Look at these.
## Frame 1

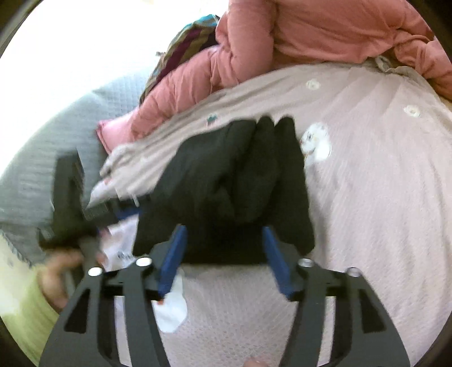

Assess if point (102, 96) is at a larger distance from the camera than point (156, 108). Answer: yes
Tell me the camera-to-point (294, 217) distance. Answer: around 139 millimetres
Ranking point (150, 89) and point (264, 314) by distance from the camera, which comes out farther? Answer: point (150, 89)
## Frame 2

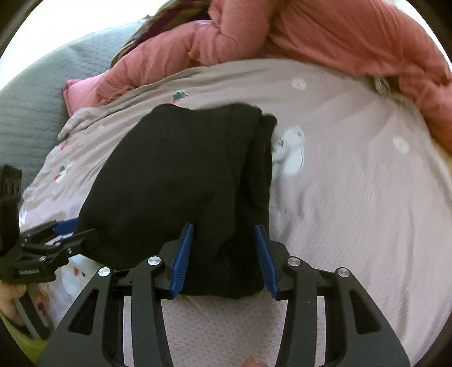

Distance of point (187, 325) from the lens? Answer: around 101 millimetres
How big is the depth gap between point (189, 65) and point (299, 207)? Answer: around 282 millimetres
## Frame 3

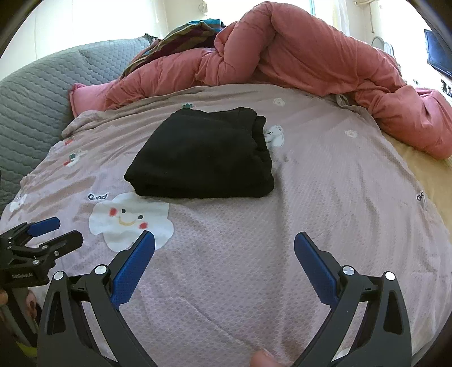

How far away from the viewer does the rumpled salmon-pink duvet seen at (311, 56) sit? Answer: around 366 millimetres
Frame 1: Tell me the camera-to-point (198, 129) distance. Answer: around 472 millimetres
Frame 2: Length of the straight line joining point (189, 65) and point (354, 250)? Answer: around 578 millimetres
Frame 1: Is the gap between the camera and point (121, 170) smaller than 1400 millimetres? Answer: yes
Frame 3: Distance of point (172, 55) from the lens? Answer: around 548 millimetres
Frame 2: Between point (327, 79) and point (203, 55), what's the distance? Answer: around 333 millimetres
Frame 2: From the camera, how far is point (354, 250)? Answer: around 107 millimetres
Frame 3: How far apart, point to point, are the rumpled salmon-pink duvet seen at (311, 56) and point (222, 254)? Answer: around 566 millimetres
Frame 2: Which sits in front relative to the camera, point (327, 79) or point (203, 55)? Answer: point (327, 79)
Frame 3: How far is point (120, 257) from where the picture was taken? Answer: around 76 millimetres
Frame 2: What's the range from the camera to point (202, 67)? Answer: around 407 millimetres
